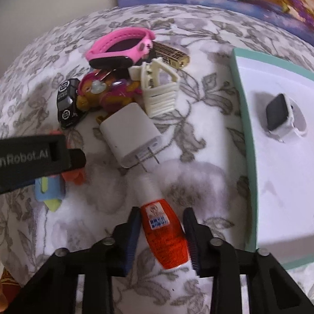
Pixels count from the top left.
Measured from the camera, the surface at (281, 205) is 0.11 metres away.
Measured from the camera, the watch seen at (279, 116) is 0.11 metres away.
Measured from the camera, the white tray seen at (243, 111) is 0.13 metres away.
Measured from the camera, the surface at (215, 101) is 0.15 metres away.
